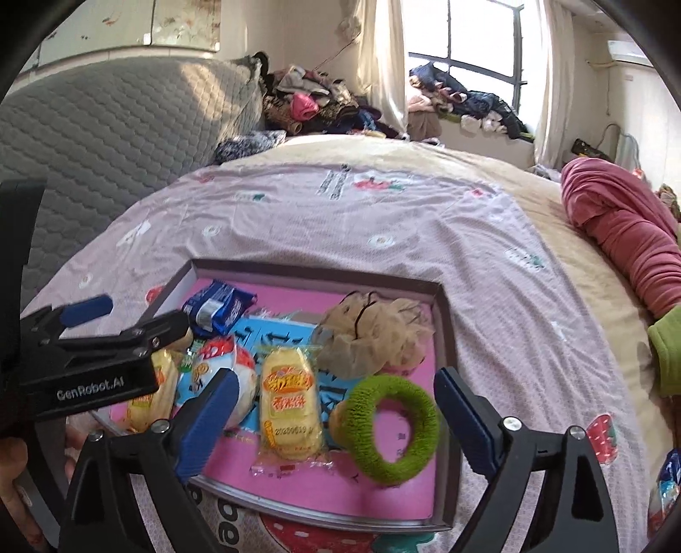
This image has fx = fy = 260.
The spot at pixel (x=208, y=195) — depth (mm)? About 515 millimeters.
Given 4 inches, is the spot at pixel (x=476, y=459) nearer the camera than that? Yes.
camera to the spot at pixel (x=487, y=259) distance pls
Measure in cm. About 32.7 centimeters.
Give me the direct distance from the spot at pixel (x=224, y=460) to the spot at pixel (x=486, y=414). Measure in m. About 0.178 meters.
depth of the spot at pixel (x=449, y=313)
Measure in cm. About 22.4 centimeters.
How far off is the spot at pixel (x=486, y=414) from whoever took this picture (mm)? About 70 millimeters.
